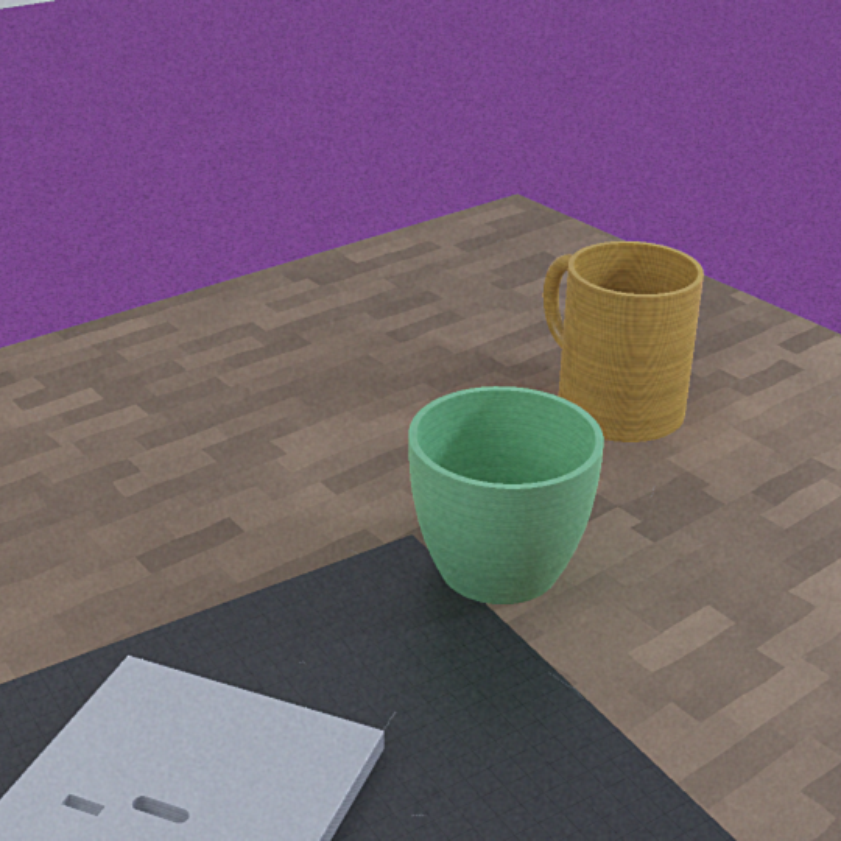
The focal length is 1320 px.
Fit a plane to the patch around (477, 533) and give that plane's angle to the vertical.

7 degrees.

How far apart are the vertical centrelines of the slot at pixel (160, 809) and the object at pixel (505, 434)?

8.7 in.

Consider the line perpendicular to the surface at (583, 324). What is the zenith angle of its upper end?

90 degrees.

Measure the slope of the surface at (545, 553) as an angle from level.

78 degrees.

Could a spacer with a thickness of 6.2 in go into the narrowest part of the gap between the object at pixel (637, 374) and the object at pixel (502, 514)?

No.

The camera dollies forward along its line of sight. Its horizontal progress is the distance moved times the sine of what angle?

59 degrees.

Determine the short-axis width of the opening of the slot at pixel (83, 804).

0.2 in.

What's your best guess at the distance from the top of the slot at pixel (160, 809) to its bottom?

0.3 in.

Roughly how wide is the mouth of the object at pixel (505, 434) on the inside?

3.3 in.

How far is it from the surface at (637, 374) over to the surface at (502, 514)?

7.4 in.

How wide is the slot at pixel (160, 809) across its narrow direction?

0.3 in.

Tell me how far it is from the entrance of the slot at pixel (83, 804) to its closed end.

0.2 in.

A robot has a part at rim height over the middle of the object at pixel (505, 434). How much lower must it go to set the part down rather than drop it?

2.9 in.

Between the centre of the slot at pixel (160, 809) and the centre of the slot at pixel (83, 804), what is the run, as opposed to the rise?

1.2 in.

